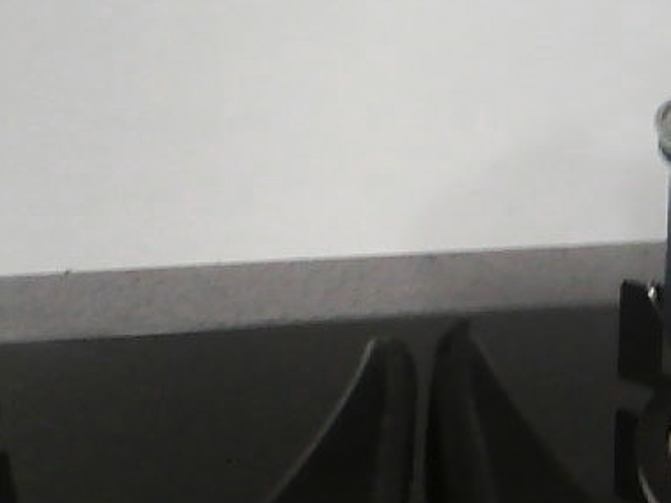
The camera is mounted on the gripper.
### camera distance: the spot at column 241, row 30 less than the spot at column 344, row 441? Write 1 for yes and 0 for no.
0

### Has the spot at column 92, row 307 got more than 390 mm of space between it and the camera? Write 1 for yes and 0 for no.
1

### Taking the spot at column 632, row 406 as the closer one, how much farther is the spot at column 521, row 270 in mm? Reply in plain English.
About 134 mm.

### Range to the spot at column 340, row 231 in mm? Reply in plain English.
Around 571 mm.

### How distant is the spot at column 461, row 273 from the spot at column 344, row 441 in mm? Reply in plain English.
About 456 mm.

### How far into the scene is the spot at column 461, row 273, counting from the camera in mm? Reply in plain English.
Close to 536 mm.

